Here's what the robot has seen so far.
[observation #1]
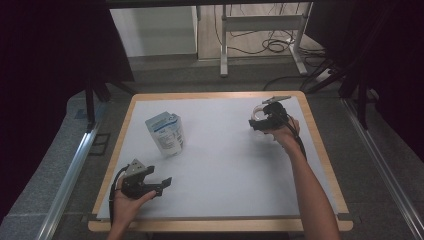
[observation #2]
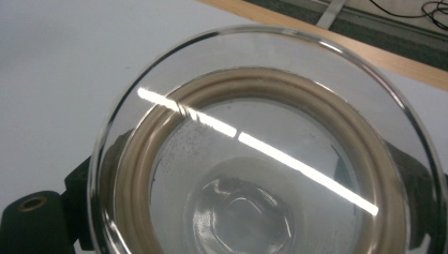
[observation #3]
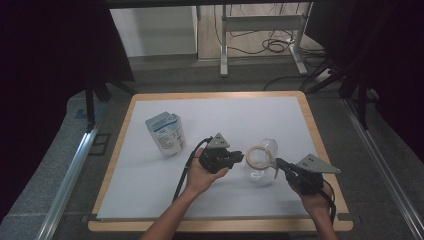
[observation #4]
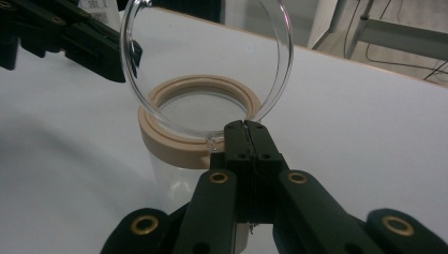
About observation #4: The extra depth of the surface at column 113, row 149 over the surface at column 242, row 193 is 16.5 cm.
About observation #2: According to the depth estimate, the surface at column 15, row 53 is 24.0 cm from the camera.
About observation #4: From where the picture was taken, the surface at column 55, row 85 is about 32.6 cm away.
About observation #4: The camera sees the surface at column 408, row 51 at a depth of 135.3 cm.
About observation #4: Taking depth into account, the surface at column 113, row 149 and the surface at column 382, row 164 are 28.1 cm apart.
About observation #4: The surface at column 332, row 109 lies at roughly 30.7 cm from the camera.
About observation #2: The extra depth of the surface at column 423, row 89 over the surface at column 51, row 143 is 3.0 cm.
